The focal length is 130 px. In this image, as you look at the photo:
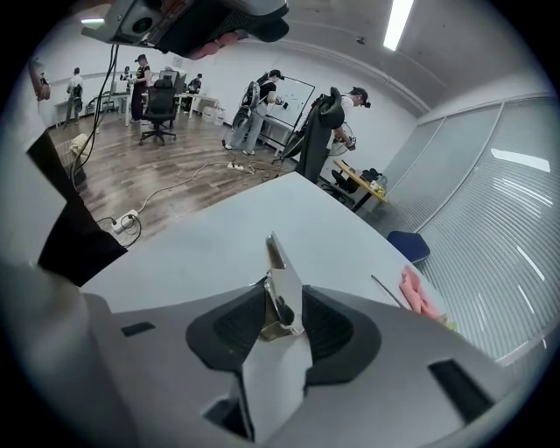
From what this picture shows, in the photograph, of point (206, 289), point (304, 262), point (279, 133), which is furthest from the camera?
point (279, 133)

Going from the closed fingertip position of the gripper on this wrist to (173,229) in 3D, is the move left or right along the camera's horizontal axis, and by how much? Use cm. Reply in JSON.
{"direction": "left", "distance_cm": 12.5}

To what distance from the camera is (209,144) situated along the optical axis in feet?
6.843

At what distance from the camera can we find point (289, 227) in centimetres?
23.1

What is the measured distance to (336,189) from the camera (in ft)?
3.376

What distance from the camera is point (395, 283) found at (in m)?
0.253

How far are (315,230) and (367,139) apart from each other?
332.5 cm

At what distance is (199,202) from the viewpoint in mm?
1139

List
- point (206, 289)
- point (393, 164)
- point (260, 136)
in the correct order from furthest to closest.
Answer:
point (260, 136) → point (393, 164) → point (206, 289)

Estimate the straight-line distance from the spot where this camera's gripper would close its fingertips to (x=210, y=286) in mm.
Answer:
67

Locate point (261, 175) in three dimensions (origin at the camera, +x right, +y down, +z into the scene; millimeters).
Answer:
(-367, -765, 2061)

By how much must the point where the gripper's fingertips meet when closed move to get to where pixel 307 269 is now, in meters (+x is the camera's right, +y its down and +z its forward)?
(0.041, 0.014, 0.076)

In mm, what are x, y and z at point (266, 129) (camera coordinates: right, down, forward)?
(-451, -2421, 2997)

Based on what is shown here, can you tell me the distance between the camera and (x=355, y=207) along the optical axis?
1934mm

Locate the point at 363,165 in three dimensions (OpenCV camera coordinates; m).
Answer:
(1.830, -1.307, 2.646)

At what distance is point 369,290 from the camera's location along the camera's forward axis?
0.203 metres

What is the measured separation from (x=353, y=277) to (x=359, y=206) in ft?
6.617

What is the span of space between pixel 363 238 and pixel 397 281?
0.491 ft

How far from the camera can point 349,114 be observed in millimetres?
2276

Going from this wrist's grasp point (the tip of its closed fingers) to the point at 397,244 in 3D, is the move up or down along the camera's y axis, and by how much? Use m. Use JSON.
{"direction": "down", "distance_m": 0.124}

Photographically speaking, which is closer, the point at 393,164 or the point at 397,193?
the point at 397,193

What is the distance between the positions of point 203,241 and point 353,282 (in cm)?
23.5

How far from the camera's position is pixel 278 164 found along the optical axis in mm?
2821

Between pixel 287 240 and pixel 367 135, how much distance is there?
3415 millimetres

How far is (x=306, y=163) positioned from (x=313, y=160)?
0.375 feet

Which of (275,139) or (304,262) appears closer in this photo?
(304,262)

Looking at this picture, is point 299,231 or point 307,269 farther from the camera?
point 299,231
